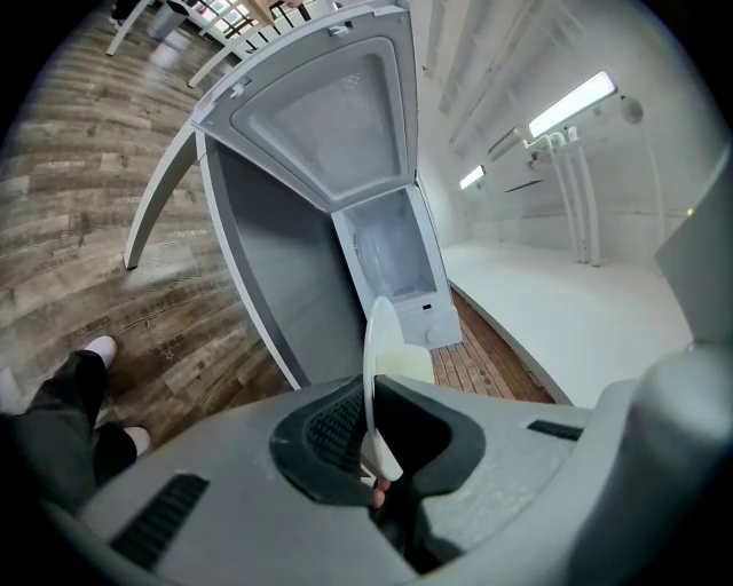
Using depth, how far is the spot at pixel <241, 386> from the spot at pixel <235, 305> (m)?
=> It comes to 0.434 meters.
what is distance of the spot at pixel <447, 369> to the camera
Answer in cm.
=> Roughly 97.5 centimeters.
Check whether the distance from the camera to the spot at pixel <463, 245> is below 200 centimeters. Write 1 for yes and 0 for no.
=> 0
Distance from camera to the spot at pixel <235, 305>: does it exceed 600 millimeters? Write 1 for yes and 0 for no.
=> 1
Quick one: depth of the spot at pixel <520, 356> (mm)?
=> Its depth is about 743 millimeters.
